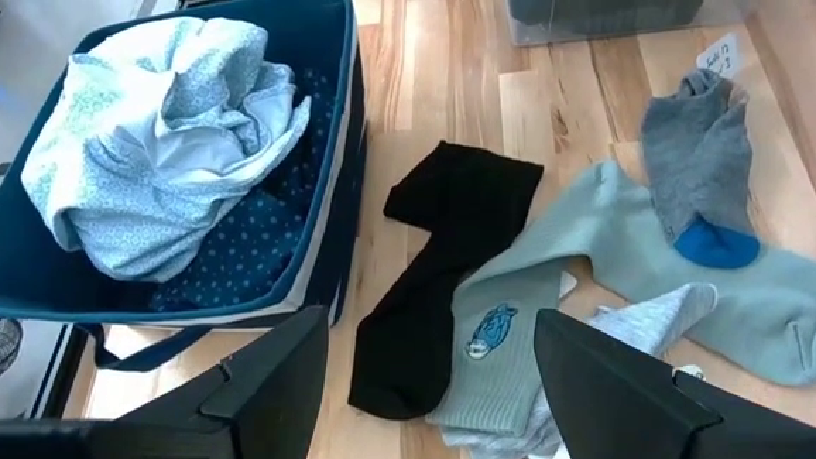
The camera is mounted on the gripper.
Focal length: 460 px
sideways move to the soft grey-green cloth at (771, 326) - Right by 24.0 cm
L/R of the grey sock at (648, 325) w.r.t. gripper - Right
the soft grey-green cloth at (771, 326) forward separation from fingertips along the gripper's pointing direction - 17.1 cm
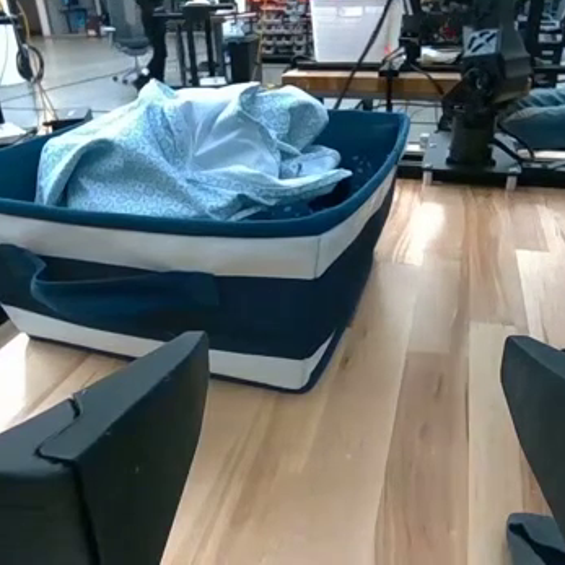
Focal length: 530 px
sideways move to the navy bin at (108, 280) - Left by 12.2 cm
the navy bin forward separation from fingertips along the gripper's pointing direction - 17.4 cm
